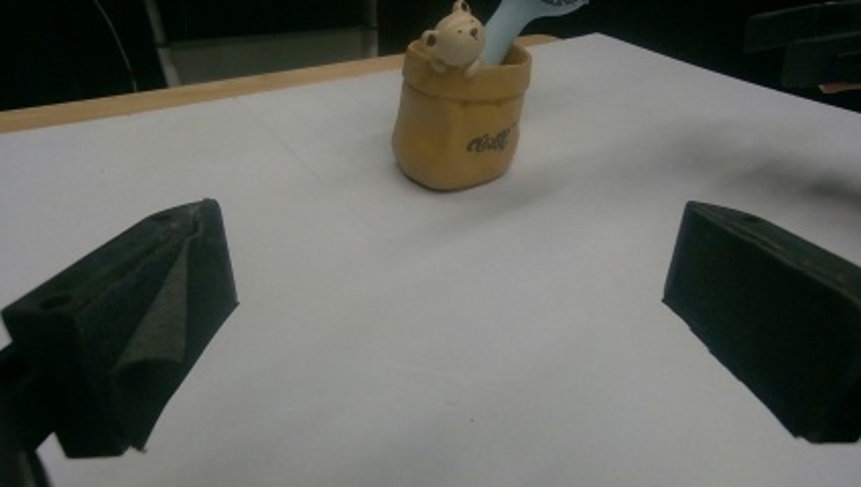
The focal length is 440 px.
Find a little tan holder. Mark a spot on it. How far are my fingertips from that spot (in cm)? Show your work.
Where the fingertips would meet: at (450, 224), depth ≈ 10.8 cm
Little tan holder: at (455, 136), depth ≈ 25.9 cm
Ahead = object depth - fingertip depth = 25.9 - 10.8 = 15.1 cm
Right of the fingertips ≈ 1.0 cm
Down from the fingertips ≈ -5.8 cm
Distance = sqrt(ahead^2 + right^2 + down^2) = sqrt(15.1^2 + 1.0^2 + (-5.8)^2) = 16.2 cm
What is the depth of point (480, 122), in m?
0.26
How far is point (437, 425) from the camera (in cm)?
16.1
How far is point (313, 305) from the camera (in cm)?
20.1
